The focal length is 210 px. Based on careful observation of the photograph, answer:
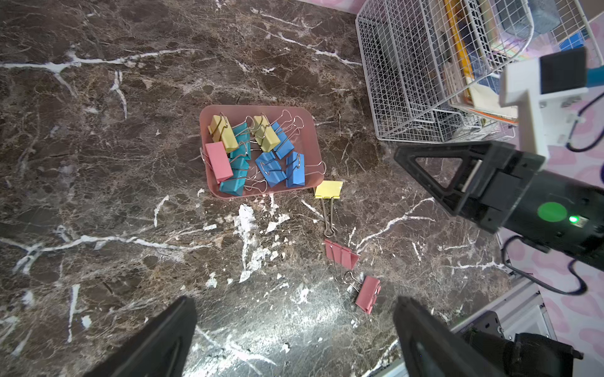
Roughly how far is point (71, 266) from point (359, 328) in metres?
0.412

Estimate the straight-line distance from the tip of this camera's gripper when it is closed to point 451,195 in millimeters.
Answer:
180

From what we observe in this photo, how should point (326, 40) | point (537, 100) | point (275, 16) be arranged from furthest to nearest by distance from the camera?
point (326, 40), point (275, 16), point (537, 100)

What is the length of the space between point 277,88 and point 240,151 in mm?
155

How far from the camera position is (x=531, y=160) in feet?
0.533

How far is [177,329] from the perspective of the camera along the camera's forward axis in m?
0.079

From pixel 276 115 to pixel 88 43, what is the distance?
282 millimetres

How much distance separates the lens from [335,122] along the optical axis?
0.436 metres

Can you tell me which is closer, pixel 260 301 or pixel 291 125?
pixel 260 301

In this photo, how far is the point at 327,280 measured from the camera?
357 millimetres

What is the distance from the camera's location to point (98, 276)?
0.253 metres

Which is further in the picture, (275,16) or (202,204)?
(275,16)

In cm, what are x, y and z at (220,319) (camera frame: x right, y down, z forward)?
(-10.2, 16.9, 28.9)

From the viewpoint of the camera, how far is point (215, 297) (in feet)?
0.960

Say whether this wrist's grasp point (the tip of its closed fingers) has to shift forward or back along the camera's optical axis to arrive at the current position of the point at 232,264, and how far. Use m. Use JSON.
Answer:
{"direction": "forward", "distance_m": 0.214}

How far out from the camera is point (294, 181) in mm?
338

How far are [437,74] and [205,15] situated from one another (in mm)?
409

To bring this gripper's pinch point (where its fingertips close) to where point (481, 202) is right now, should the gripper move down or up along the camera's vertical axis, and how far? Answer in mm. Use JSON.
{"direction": "up", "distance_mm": 39}

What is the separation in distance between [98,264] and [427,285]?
549 millimetres

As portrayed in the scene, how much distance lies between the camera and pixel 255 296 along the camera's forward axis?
311mm

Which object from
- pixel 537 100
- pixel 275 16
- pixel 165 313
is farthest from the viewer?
pixel 275 16

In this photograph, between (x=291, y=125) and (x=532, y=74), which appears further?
(x=291, y=125)

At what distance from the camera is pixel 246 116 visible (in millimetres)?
355

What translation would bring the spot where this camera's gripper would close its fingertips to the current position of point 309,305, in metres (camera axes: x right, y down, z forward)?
(0.023, 0.125, 0.242)

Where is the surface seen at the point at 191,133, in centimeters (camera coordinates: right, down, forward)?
(-16.1, -8.0, 32.8)

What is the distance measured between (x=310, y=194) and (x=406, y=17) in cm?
35.7

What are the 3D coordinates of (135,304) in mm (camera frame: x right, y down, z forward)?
(-197, 135, 260)
